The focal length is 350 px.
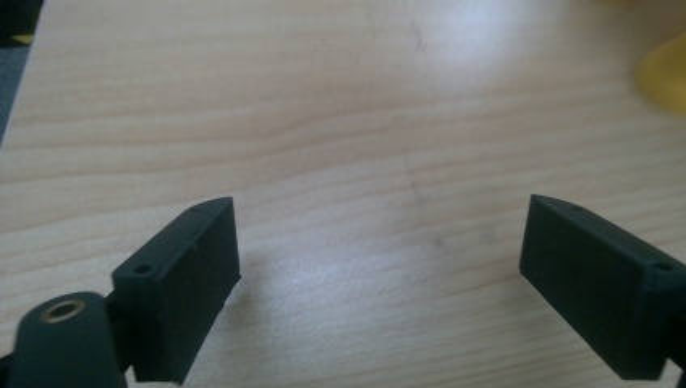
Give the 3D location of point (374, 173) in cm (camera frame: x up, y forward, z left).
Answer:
(0.7, 13.1, -1.2)

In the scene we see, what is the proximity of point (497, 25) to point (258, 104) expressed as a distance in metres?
0.122

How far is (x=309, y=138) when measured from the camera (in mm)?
137

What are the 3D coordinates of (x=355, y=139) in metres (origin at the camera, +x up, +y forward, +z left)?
(0.021, 0.137, -0.005)

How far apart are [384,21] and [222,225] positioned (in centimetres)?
13.3

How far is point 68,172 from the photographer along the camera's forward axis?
0.411 feet

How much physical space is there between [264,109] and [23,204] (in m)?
0.089

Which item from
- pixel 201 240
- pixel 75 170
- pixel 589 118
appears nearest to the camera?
pixel 201 240

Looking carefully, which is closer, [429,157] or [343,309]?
[343,309]

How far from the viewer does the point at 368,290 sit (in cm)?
11.3

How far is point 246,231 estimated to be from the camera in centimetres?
12.0

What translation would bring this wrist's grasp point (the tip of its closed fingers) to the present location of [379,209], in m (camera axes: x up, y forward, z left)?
(0.001, 0.013, -0.003)

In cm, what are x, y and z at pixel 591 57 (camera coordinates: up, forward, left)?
(6.4, 16.3, -11.7)

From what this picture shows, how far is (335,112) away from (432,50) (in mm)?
58

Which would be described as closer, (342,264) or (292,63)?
(342,264)

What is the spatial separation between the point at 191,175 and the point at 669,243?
0.173 metres

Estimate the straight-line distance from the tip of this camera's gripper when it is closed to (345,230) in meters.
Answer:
0.014

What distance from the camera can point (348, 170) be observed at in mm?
131

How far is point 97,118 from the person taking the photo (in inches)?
5.34

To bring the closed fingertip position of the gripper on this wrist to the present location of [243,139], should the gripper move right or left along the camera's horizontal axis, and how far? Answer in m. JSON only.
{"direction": "left", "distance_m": 0.049}

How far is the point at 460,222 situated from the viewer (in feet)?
0.407

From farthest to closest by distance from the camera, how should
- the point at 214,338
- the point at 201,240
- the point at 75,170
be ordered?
the point at 75,170, the point at 214,338, the point at 201,240

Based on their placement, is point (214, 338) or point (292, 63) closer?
point (214, 338)

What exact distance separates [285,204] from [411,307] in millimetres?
55

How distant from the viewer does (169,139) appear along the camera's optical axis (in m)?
0.133

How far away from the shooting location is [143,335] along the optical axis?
0.203 ft

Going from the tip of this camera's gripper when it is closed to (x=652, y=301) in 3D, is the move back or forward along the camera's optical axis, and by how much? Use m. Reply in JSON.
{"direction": "back", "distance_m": 0.051}
